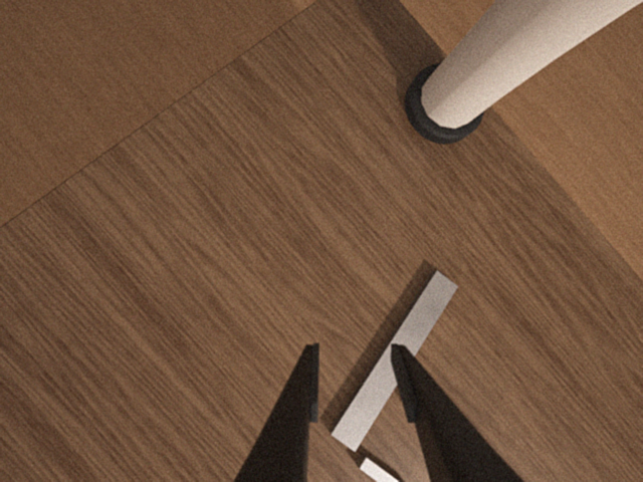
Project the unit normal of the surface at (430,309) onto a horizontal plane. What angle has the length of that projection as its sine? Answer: 0°
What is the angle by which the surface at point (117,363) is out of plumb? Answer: 90°
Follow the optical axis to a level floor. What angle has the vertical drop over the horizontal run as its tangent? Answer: 77°
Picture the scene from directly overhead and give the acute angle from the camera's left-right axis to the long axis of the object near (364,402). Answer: 54°
